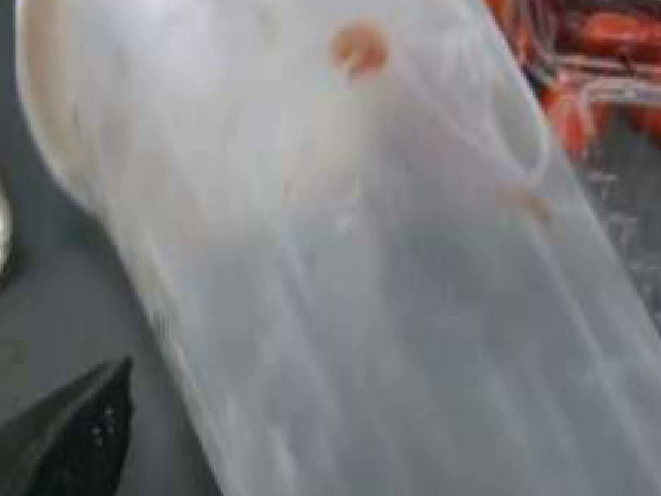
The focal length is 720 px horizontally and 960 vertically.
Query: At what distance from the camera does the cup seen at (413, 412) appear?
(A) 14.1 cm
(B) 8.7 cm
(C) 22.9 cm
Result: B
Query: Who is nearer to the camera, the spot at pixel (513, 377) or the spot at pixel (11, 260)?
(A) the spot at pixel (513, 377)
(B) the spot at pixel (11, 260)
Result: A
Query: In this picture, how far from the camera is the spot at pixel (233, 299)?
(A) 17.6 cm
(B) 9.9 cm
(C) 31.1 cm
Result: B
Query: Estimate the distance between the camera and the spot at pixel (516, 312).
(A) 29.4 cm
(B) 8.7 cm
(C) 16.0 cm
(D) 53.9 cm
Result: B
